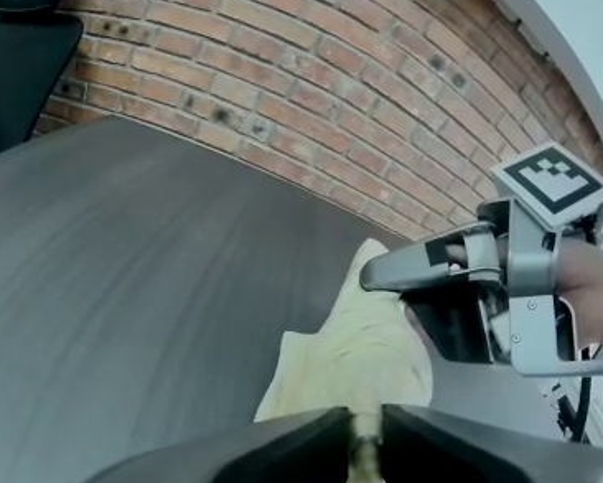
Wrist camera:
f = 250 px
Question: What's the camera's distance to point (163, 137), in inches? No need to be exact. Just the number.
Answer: 23

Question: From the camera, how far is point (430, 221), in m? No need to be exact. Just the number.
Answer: 0.68

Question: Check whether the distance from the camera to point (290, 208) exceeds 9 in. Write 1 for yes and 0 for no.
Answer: 1

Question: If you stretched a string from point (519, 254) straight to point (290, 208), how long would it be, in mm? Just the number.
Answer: 468

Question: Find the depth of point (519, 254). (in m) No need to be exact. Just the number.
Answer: 0.10

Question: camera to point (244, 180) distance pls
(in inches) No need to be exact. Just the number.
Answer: 22

